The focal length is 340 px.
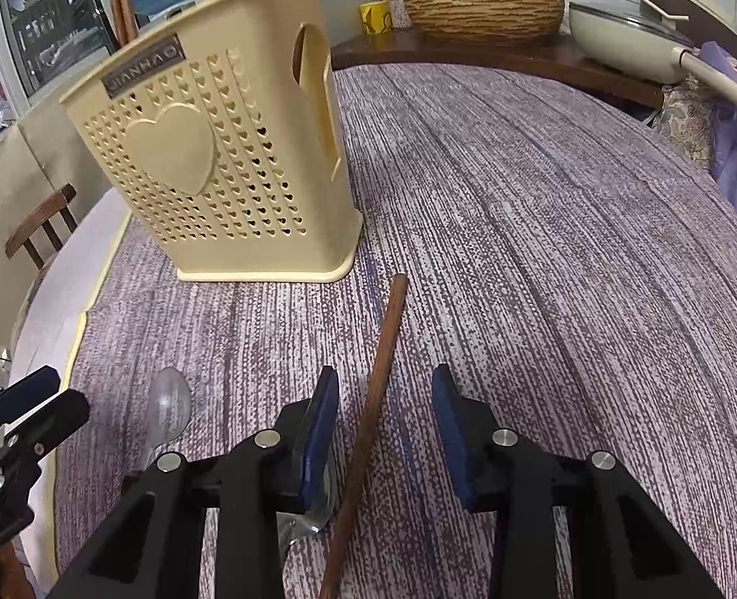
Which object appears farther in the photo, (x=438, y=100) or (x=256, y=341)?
(x=438, y=100)

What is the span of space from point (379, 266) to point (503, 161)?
0.468ft

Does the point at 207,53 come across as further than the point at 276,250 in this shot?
No

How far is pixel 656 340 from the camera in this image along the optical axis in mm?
128

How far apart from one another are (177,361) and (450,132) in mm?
287

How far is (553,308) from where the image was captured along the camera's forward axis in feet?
0.504

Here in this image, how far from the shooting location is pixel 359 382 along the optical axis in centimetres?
15.1

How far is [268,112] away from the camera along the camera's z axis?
0.108 metres

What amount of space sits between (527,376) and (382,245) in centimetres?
11.2

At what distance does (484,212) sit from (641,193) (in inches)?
5.70

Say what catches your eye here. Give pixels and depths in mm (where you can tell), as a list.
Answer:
- woven basket (485,11): 431 mm
- pan (624,38)
- brown chopstick (377,400): 142 mm
- cream utensil holder (208,164): 131 mm

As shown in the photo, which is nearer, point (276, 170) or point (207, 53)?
point (207, 53)

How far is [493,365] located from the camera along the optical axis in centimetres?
14.3

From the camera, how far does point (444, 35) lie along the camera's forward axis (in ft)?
1.751

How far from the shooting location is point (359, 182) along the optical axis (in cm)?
24.6

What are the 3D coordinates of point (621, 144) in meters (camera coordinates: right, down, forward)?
(0.251, -0.153, 0.239)

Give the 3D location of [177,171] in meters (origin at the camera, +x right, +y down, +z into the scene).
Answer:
(-0.092, -0.060, 0.135)

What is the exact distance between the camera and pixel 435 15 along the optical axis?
0.490 m
